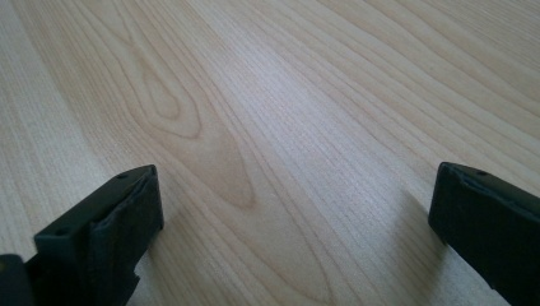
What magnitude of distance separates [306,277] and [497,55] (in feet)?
0.447

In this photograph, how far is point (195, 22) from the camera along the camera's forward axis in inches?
5.60

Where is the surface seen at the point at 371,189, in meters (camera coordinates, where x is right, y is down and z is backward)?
(0.037, 0.013, -0.101)

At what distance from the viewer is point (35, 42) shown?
0.137 meters

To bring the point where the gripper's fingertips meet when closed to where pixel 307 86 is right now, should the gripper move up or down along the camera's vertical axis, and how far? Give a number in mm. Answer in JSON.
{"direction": "up", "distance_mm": 36}

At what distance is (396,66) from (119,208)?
0.125 m

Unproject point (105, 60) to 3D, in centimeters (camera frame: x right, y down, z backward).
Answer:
(-7.8, -4.4, -13.0)

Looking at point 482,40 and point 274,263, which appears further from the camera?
point 482,40

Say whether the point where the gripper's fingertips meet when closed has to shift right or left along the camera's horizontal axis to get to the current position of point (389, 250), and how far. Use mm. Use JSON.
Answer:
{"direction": "right", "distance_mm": 31}

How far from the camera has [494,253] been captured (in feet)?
0.209

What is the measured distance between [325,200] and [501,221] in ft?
0.161

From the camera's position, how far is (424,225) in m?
0.095

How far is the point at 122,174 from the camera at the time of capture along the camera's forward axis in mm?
75

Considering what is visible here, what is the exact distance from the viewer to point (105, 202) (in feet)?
0.196

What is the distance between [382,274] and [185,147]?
0.083m

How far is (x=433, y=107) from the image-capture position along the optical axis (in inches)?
4.60

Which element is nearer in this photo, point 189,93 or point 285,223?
point 285,223

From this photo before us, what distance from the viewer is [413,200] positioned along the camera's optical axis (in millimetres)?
99

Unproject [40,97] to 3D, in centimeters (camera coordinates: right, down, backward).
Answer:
(-10.1, -2.4, -12.1)

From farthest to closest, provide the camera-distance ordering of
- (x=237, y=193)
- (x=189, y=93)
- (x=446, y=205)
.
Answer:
(x=189, y=93) > (x=237, y=193) > (x=446, y=205)

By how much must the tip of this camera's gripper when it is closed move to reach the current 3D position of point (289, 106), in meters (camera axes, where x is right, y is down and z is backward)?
(0.000, -0.026, -0.005)

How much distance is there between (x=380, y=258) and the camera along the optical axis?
0.295 feet

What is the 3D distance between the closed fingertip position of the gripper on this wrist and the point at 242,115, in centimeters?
3.0

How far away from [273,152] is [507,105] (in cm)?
10.3

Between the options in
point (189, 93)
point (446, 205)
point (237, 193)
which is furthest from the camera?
point (189, 93)

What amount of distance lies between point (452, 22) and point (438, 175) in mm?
106
